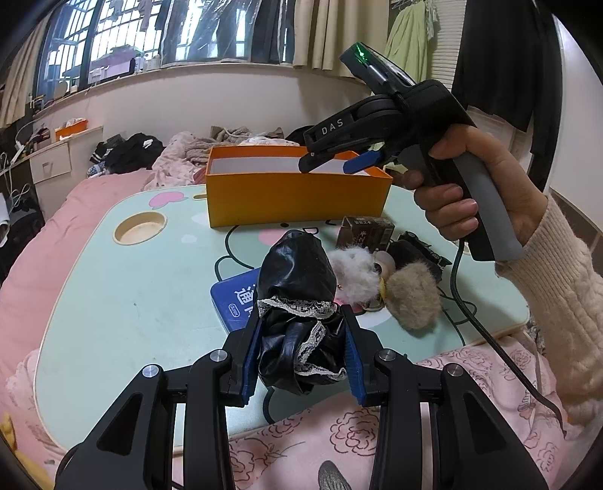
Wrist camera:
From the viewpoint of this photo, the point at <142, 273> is 197 millimeters away.
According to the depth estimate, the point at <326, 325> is 105 millimeters from the camera.
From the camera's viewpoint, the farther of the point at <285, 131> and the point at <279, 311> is the point at <285, 131>.
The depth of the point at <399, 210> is 392 millimeters.
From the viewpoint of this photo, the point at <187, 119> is 1094 millimeters away.
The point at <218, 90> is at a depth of 1041 millimeters.
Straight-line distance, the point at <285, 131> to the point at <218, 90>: 510 millimeters.
